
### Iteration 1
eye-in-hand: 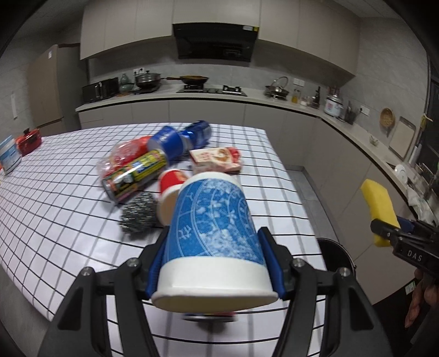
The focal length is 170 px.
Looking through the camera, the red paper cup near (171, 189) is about 21 cm away.

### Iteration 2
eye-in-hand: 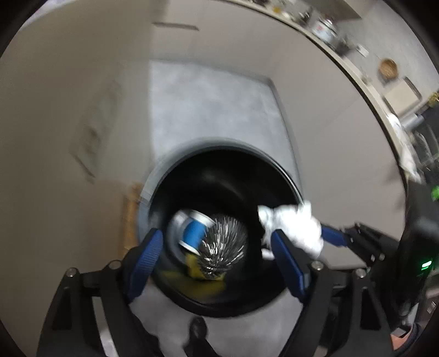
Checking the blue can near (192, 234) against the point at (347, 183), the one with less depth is the blue can near (192, 234).
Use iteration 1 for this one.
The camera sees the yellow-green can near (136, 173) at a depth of 27 cm.
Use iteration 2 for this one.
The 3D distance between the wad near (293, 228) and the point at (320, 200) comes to 98 cm.
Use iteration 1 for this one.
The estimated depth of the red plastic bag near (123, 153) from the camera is 31 cm.
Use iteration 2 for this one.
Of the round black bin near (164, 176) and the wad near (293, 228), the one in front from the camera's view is the wad.
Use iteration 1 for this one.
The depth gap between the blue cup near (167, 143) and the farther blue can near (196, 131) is 6 cm.
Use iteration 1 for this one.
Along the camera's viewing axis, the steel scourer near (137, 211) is 21 cm out.
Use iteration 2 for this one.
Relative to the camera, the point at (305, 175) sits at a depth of 107 cm.
